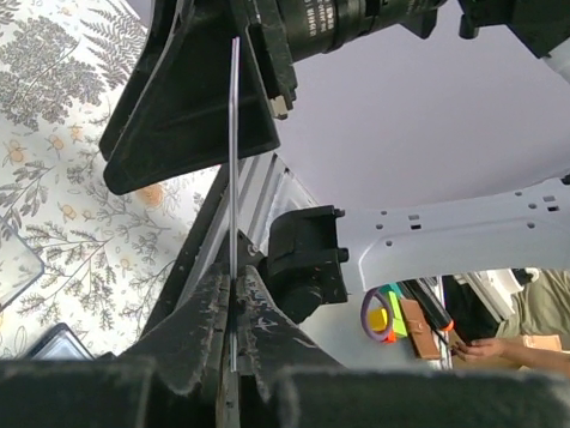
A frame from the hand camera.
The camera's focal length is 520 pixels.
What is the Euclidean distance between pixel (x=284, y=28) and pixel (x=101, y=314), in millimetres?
About 281 millimetres.
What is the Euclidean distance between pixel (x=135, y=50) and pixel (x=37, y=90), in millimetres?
About 184 millimetres.
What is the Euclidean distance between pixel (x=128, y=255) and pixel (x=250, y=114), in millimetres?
About 280 millimetres.
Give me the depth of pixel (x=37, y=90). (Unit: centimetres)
Looks like 45.6 centimetres.
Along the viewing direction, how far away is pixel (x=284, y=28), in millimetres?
244 millimetres from the camera.
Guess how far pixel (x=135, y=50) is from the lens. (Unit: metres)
Somewhere near 0.612 metres.
